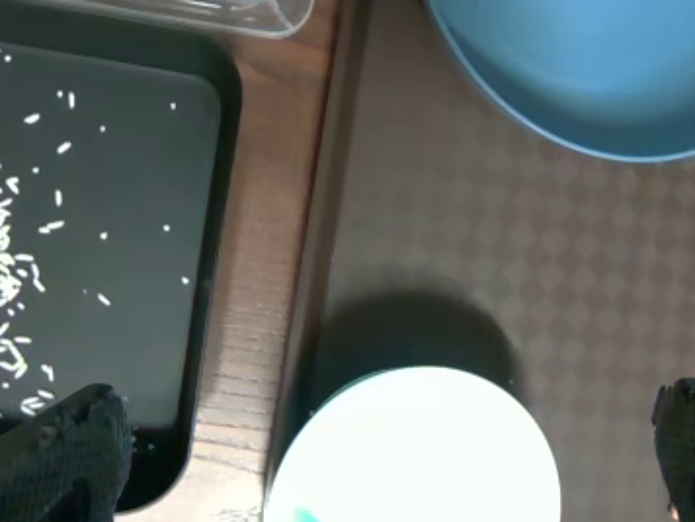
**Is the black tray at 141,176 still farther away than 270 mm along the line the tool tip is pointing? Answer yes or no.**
no

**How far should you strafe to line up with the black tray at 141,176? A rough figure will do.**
108 mm left

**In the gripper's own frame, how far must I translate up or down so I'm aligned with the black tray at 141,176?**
45 mm down

